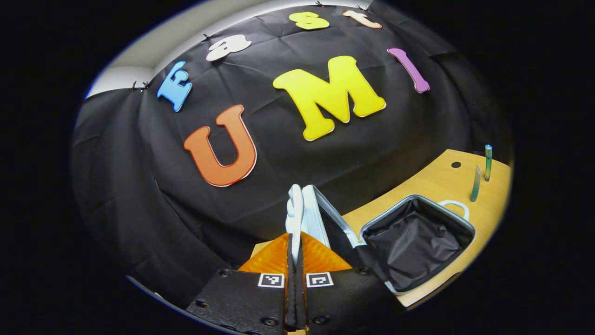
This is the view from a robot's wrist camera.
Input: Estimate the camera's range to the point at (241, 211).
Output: The depth at the point at (241, 211) is 54.0 centimeters.
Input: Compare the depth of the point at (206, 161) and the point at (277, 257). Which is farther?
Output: In terms of distance to the camera, between the point at (206, 161) and the point at (277, 257) the larger belongs to the point at (206, 161).
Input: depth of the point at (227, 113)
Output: Along the camera's viewing axis, the point at (227, 113) is 46.5 centimeters out.
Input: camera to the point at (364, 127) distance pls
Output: Looking through the camera, the point at (364, 127) is about 45.7 centimeters away.
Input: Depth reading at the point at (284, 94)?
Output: The point at (284, 94) sits 44.7 centimeters from the camera.
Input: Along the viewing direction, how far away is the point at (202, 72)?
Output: Measured from the camera, the point at (202, 72) is 43.1 centimeters away.
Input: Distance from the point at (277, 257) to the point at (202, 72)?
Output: The real-world distance between the point at (202, 72) and the point at (277, 257) is approximately 78.0 centimeters.
